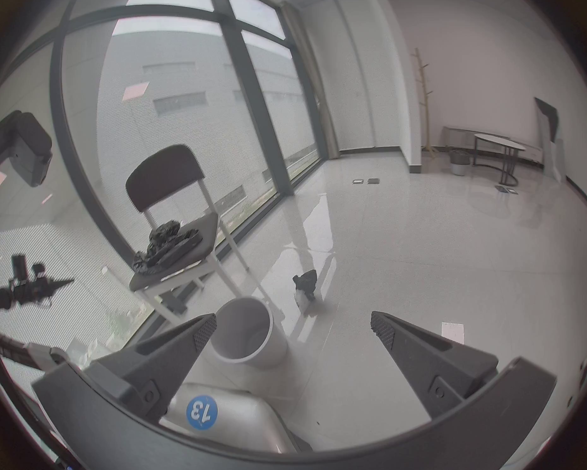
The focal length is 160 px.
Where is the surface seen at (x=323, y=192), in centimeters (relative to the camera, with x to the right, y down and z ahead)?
(30.5, -43.3, 164.2)

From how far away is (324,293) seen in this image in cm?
73.9

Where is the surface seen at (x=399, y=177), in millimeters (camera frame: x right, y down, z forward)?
(1136, -619, 1509)

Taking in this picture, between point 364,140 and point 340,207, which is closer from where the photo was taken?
point 340,207

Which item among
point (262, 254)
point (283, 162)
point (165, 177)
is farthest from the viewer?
point (283, 162)

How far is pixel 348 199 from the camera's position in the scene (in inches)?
54.45

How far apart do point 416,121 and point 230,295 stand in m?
2.185

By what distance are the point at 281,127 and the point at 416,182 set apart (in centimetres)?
164.4

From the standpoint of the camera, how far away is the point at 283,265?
38.06 inches

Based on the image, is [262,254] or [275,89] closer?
[262,254]

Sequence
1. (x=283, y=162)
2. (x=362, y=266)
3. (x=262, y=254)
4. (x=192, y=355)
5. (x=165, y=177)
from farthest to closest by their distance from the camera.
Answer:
(x=283, y=162), (x=262, y=254), (x=362, y=266), (x=165, y=177), (x=192, y=355)

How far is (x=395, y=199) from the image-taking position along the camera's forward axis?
1.191 meters

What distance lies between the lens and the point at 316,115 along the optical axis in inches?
90.23

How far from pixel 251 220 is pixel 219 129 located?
0.829m

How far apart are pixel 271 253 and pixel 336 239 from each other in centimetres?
43.9

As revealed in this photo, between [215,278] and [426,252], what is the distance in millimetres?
1285

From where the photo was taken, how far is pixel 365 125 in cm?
227.9

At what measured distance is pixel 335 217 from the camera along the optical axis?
1218mm

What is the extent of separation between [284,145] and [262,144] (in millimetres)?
460

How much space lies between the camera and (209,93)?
96.6 centimetres

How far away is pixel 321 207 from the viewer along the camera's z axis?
139.5 cm

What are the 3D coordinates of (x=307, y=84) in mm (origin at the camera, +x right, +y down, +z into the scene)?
(234, -2371, 2004)

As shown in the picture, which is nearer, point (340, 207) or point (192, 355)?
point (192, 355)
